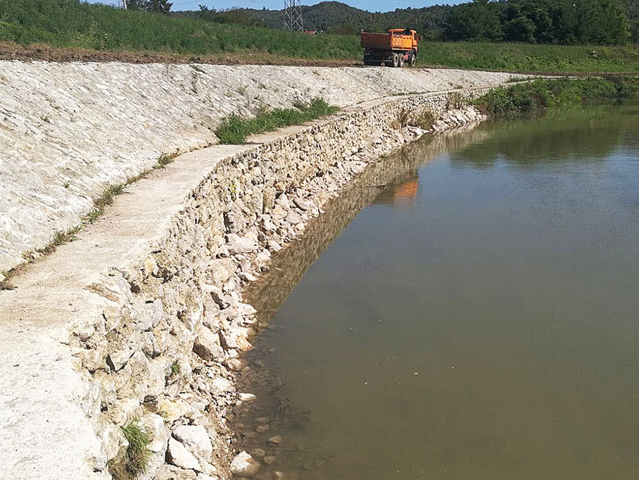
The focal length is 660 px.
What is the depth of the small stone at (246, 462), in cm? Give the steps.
Edges: (230, 465), (259, 465)
Real size ~ 25.9 cm
Size in the image = 259 - 230 = 29 px
Depth = focal length * real size / size in the image = 660 * 25.9 / 29 = 589.4 cm
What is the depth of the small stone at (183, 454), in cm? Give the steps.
Edges: (167, 448), (201, 468)
Real size ~ 30.8 cm
Size in the image = sqrt((201 - 167)**2 + (468 - 448)**2) = 39 px
Depth = focal length * real size / size in the image = 660 * 30.8 / 39 = 521.2 cm
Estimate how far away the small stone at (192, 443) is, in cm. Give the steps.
Edges: (175, 428), (210, 459)
Real size ~ 39.3 cm
Size in the image = sqrt((210 - 175)**2 + (459 - 428)**2) = 47 px
Depth = focal length * real size / size in the image = 660 * 39.3 / 47 = 551.9 cm
